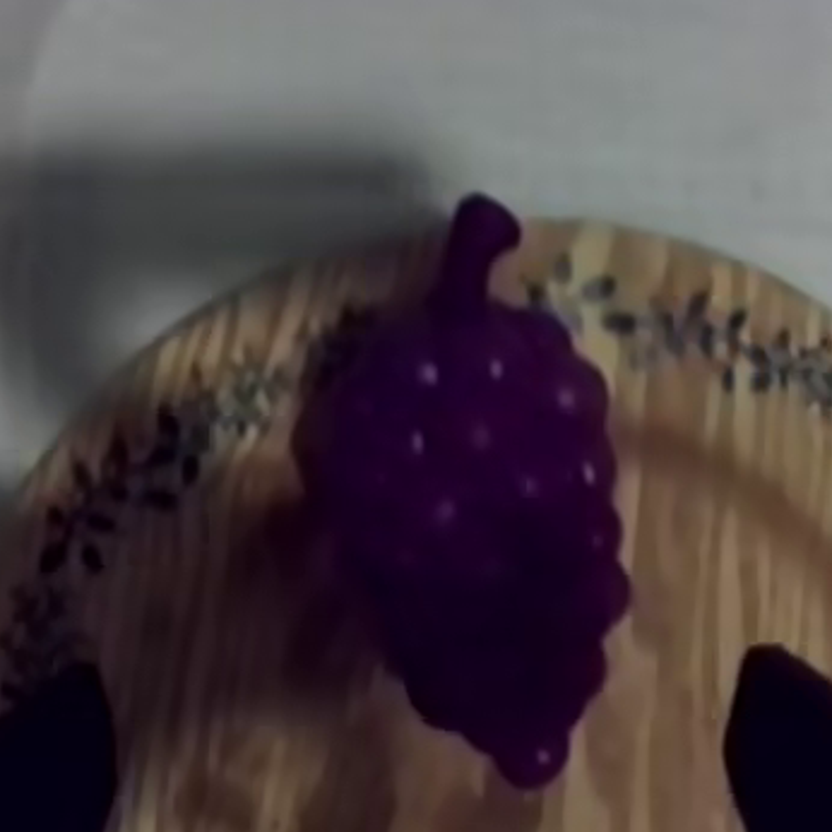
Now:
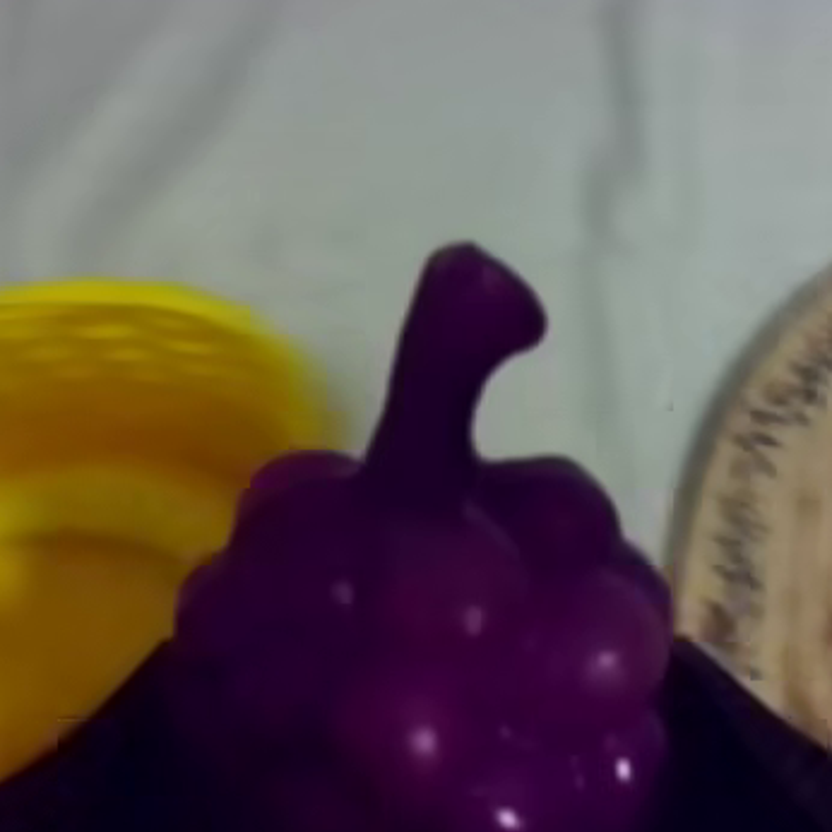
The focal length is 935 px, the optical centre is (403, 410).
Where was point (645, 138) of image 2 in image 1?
[46, 40]
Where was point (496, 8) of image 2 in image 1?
out of view
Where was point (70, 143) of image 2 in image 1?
out of view
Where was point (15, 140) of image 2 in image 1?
out of view
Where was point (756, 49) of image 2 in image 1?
out of view
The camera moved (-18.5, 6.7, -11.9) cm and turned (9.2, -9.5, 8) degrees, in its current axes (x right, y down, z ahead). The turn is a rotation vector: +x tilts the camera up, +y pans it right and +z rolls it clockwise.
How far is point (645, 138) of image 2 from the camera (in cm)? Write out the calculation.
Match in image 1: (46, 40)
Lens distortion: too large to triangulate
Depth by eye ≈ 39.7 cm
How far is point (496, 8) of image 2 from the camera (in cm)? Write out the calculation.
Match in image 1: out of view, so can't triangulate
Depth by eye ≈ 41.0 cm
